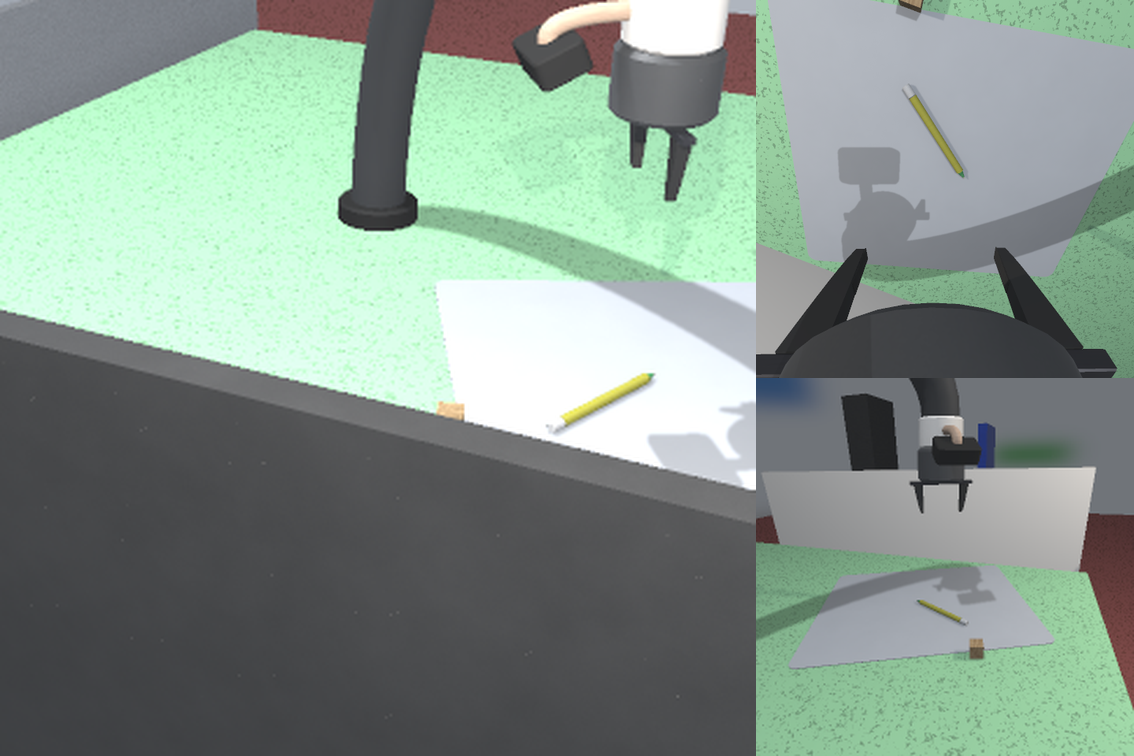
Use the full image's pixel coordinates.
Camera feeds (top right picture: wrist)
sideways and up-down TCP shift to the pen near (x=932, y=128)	0.002 m to the right, 0.024 m up
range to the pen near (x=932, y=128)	0.272 m
